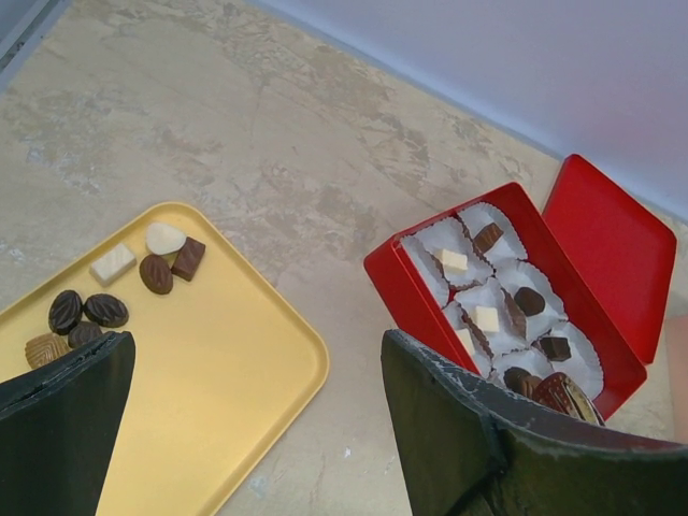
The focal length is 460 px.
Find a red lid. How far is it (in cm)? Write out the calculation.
Pixel: (619, 244)
Edges: (563, 163), (664, 308)
Span in the image = sqrt((664 - 563)^2 + (308 - 163)^2) = 177 px
Physical span: about 23.3 cm
Distance = focal length * physical span / span in the image = 460 * 23.3 / 177 = 60.6 cm
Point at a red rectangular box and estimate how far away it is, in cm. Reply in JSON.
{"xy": [398, 282], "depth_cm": 44.5}
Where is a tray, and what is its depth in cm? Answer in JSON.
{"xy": [233, 360], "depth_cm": 39.9}
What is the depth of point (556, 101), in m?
0.621
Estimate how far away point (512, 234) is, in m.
0.540
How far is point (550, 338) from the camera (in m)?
0.506
